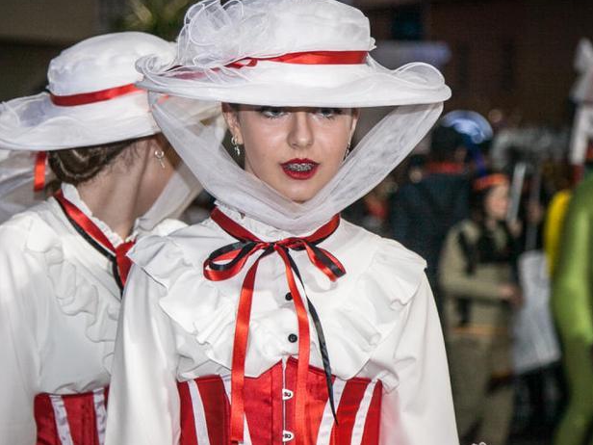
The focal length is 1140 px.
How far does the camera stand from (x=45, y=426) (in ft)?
8.59

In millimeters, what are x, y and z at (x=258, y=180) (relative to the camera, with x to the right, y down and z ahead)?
(-70, -77, 2103)

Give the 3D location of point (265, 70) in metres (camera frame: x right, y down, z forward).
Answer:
(-0.06, -0.27, 2.03)

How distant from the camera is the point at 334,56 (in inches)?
81.3

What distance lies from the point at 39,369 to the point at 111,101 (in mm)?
650

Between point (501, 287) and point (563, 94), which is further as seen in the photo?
point (563, 94)

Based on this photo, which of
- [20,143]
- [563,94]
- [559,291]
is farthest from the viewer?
[563,94]

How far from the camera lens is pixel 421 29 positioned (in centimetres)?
1585

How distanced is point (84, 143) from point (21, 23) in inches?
186

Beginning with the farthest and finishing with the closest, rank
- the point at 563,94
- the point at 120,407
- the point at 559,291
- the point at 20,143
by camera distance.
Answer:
1. the point at 563,94
2. the point at 559,291
3. the point at 20,143
4. the point at 120,407

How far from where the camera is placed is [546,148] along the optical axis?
12.6 meters

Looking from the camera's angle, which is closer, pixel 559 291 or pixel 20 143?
pixel 20 143

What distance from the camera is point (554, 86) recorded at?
17522mm

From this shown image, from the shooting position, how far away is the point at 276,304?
6.92 ft

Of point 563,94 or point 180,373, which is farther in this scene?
point 563,94

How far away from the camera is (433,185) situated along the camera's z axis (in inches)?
251

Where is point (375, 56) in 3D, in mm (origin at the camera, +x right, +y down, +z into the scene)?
(855, -1788, 12259)

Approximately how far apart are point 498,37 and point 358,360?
666 inches

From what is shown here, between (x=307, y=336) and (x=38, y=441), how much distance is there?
911mm

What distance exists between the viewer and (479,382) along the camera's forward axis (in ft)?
20.3

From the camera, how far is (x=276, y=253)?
2.14m

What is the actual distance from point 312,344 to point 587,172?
19.2ft

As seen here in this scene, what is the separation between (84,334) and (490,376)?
406 centimetres
